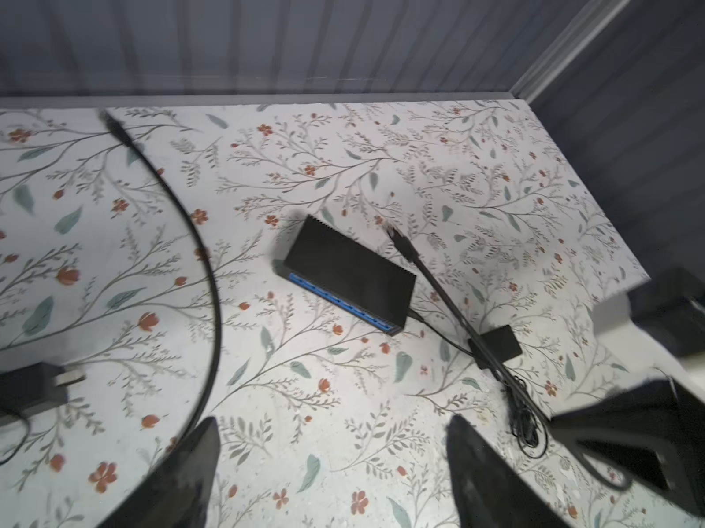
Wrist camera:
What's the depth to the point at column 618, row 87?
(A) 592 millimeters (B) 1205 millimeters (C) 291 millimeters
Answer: A
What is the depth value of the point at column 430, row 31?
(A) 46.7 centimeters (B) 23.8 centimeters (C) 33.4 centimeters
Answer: A
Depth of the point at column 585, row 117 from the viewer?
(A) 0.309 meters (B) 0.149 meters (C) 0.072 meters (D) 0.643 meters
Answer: D
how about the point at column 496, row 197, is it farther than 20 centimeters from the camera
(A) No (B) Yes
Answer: B
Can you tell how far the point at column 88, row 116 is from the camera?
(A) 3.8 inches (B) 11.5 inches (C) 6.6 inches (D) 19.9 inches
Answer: B
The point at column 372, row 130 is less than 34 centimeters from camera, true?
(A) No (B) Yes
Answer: A
